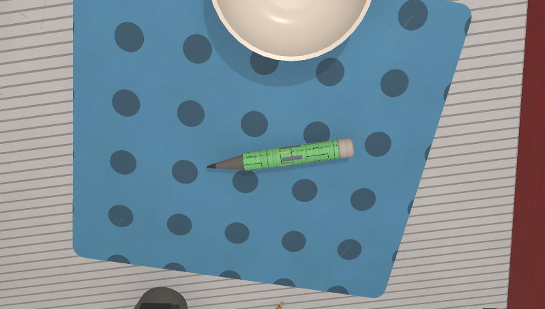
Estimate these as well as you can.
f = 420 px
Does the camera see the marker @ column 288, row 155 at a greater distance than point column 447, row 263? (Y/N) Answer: N
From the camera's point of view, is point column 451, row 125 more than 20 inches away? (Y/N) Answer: N
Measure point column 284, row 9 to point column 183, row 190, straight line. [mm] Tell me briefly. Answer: A string stretched from point column 284, row 9 to point column 183, row 190 would measure 173 millimeters.
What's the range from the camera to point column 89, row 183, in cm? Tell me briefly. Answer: From the viewpoint of this photo, point column 89, row 183 is 36.4 centimeters away.
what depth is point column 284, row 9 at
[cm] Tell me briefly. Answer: From the lens, point column 284, row 9 is about 30.8 centimeters away.
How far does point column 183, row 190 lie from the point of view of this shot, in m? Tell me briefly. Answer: Relative to the camera, point column 183, row 190 sits at a depth of 0.366 meters.
